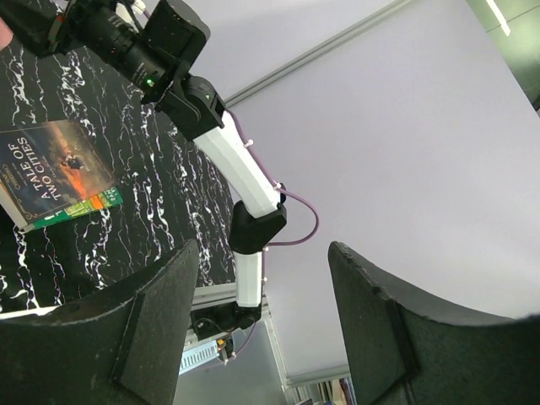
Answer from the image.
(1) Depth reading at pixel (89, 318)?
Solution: The camera is 6.3 cm from pixel (89, 318).
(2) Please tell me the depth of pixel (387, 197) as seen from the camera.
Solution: The depth is 103.0 cm.
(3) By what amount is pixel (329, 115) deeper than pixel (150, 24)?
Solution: Close to 75.2 cm.
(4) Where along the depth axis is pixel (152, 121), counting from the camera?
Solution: It's about 93.3 cm away.
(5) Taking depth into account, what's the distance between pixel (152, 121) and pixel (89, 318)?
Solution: It's about 95.7 cm.
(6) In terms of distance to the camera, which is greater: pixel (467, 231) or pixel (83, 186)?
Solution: I'd go with pixel (467, 231).
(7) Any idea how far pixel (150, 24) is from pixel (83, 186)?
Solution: That's roughly 33.3 cm.
